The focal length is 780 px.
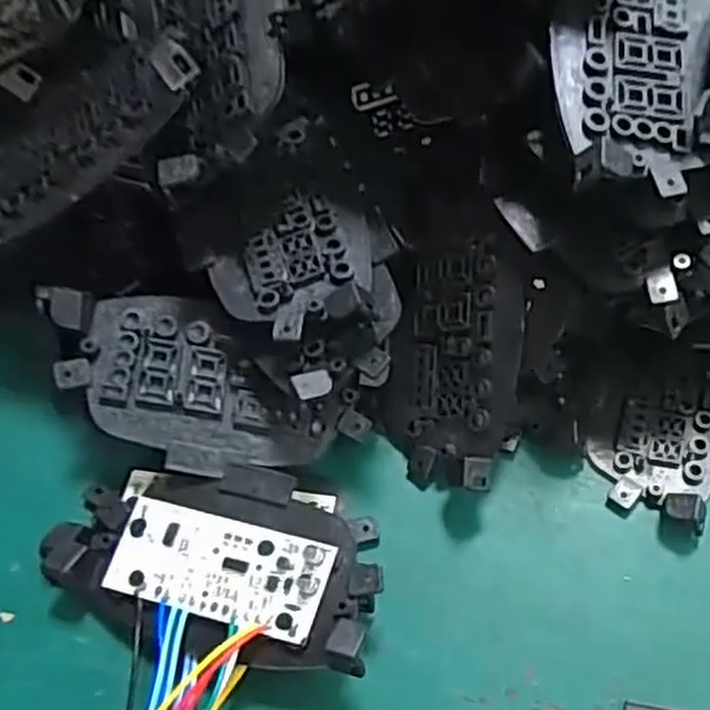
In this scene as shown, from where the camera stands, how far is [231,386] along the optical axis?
0.320 m

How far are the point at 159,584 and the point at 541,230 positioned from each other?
19.0 centimetres

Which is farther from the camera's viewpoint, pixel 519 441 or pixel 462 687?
pixel 519 441

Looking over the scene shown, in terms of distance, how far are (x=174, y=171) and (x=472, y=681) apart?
0.684ft

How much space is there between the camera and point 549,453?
0.311 m

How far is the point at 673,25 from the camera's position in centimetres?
27.9

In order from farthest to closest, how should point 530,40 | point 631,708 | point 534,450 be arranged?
point 534,450, point 530,40, point 631,708

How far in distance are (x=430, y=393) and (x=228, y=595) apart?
0.357 ft

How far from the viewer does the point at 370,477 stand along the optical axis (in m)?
0.316

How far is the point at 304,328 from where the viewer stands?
0.974 ft

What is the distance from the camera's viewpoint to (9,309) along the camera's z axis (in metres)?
0.370

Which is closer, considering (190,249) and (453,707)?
(453,707)

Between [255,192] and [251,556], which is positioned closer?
[251,556]

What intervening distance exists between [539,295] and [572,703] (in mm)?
153

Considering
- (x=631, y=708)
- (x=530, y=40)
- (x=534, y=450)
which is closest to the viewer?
(x=631, y=708)

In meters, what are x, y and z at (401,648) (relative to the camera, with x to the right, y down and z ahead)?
(0.017, 0.109, 0.279)

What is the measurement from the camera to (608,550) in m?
0.286

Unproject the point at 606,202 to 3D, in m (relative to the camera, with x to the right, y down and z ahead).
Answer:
(0.092, -0.054, 0.286)

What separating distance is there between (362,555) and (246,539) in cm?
4.4

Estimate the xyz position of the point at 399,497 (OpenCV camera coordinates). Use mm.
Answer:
(18, 58, 311)

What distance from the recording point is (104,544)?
11.99 inches

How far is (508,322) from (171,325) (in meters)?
0.130

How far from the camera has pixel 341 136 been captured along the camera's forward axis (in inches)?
13.91
